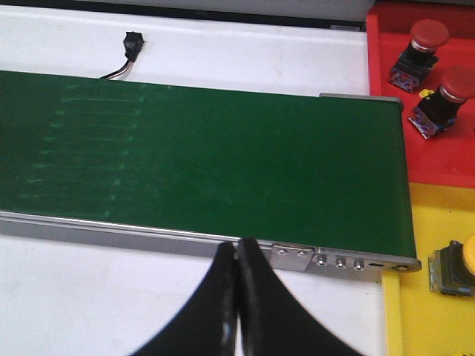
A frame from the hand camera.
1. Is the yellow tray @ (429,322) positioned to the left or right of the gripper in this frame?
right
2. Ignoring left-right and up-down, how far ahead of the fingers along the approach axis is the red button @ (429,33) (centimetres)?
30.7 centimetres
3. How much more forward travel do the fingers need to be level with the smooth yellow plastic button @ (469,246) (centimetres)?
14.2 centimetres
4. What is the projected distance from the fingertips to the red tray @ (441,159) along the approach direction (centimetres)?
27.7 centimetres
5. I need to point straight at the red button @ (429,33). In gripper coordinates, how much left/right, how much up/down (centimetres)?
19.4 centimetres right, 6.9 centimetres up
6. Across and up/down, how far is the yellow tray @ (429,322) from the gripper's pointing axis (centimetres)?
16.4 centimetres right, 16.6 centimetres down
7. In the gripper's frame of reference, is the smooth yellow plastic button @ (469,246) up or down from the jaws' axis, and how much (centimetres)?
8.1 centimetres down
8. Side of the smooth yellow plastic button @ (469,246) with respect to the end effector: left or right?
right
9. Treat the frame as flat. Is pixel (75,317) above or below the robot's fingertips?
below
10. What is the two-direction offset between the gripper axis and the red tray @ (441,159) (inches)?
8.5 inches right, 2.3 inches down
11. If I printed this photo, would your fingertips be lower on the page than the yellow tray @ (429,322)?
no
